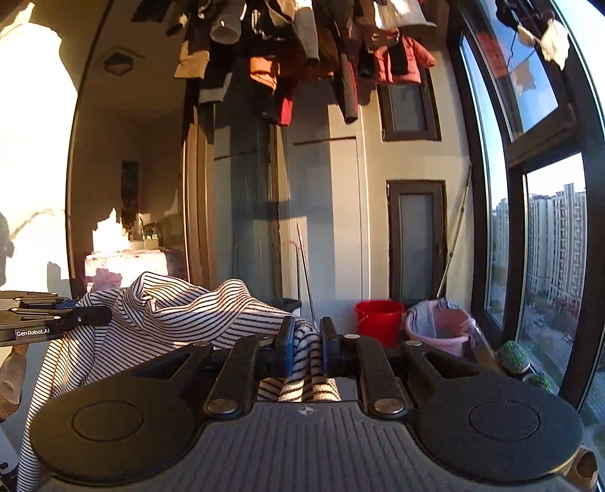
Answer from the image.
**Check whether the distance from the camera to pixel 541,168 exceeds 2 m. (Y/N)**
N

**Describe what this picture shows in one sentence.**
A black gripper holds a striped cloth on a sunlit enclosed balcony, with clothes hanging overhead, buckets on the floor and tall buildings outside the windows.

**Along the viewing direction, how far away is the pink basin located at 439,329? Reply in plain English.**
Roughly 1.65 m.

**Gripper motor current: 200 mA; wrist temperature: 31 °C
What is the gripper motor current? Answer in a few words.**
200 mA

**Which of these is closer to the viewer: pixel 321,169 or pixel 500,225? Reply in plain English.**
That would be pixel 500,225.

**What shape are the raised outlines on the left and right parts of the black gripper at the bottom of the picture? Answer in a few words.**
Round, like circles or ovals

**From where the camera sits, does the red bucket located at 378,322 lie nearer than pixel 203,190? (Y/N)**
N

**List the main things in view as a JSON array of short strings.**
["striped cloth", "black gripper", "red bucket", "pink tub", "hanging clothes", "windows", "tall buildings", "potted green plants"]

